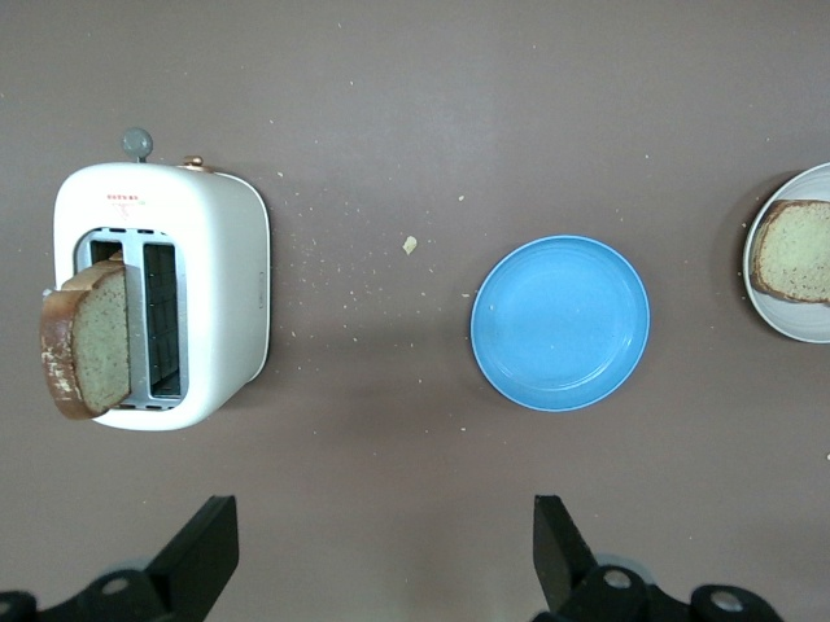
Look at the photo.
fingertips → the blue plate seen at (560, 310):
444 mm
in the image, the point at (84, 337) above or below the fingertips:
above
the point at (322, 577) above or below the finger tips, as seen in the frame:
below
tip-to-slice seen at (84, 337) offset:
224 mm left; 31 mm up; 188 mm forward
